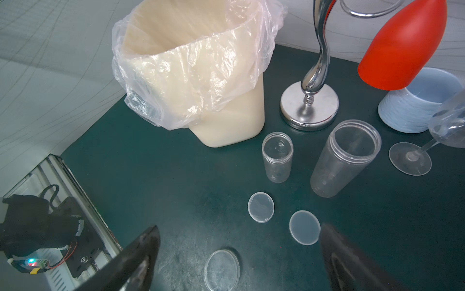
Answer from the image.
From this photo, how wide is the tall jar? A rough figure will do.

6 centimetres.

Estimate, in the real 3D scene, the distance from the green table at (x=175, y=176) to the tall jar at (x=345, y=159). A rough figure will do.

37 centimetres.

what depth is the tall jar at
A rough figure will do.

21 centimetres.

Camera-to-green table range? A rough figure will do.

43 centimetres.

